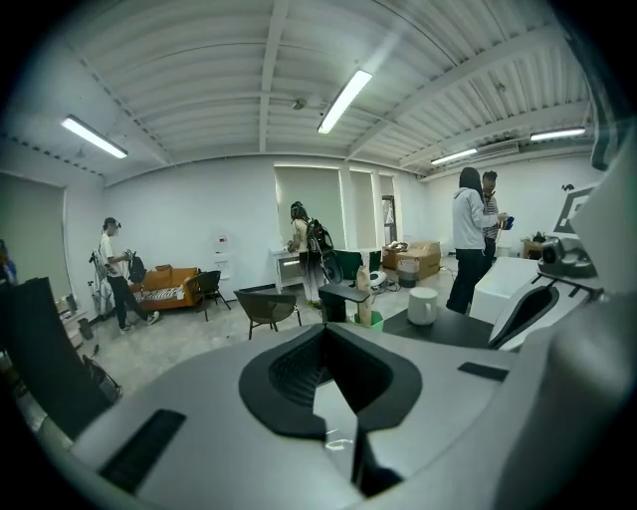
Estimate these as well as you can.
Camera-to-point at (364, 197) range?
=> It's roughly 12.2 ft from the lens.
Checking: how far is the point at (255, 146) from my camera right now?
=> The camera is 7.8 ft from the point at (255, 146).
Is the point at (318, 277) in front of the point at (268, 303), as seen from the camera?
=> Nope
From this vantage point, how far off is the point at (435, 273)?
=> Roughly 8.6 ft.
